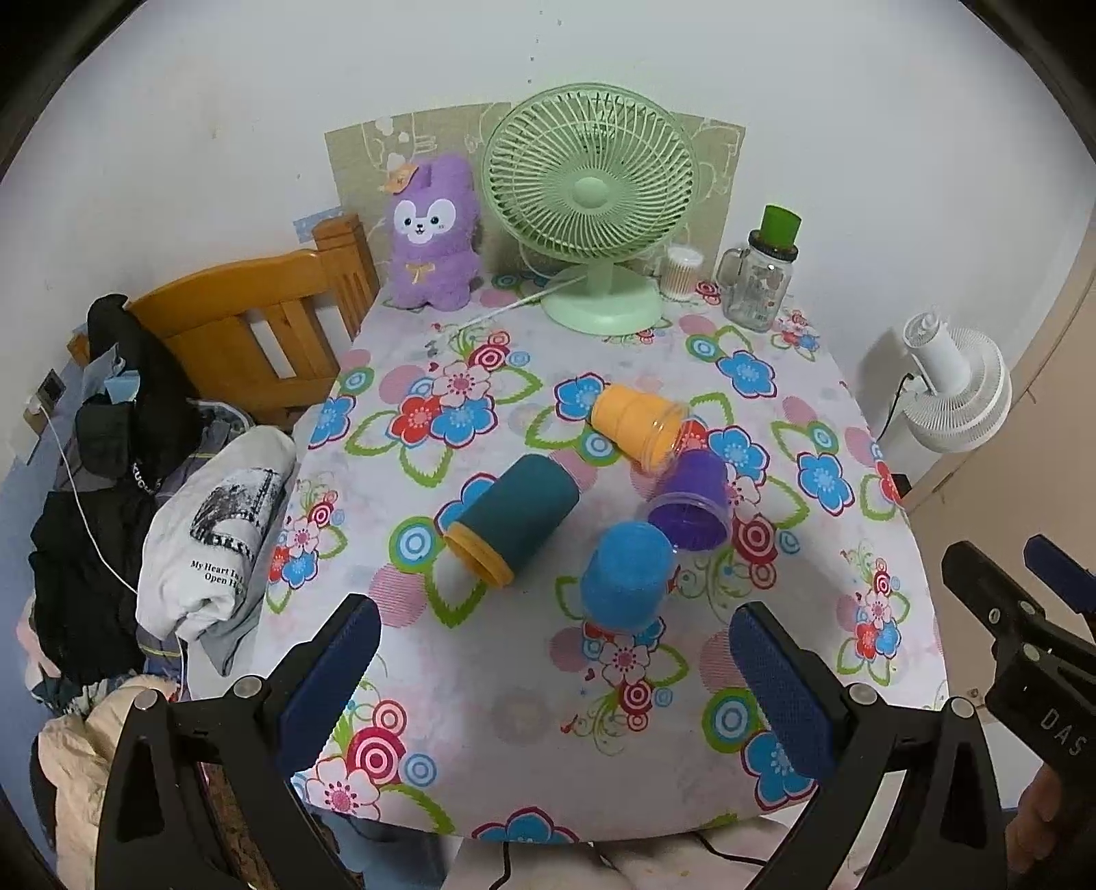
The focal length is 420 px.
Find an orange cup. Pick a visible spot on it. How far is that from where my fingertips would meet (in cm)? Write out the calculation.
Where the fingertips would meet: at (551, 586), depth ≈ 13.1 cm
Orange cup: at (641, 424), depth ≈ 37.0 cm
Forward = object depth - fingertip depth = 37.0 - 13.1 = 23.9 cm
Right of the fingertips ≈ 8.1 cm
Down from the fingertips ≈ -8.1 cm
Straight-line distance = √(forward² + right² + down²) = √(23.9² + 8.1² + (-8.1)²) = 26.5 cm
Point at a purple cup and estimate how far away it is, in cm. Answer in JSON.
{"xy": [702, 474], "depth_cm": 33.8}
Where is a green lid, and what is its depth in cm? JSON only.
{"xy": [778, 224], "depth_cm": 41.5}
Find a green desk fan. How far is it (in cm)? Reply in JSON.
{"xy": [588, 168], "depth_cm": 31.1}
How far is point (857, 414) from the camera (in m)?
0.47
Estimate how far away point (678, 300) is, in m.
0.58
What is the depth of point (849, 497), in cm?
39.3
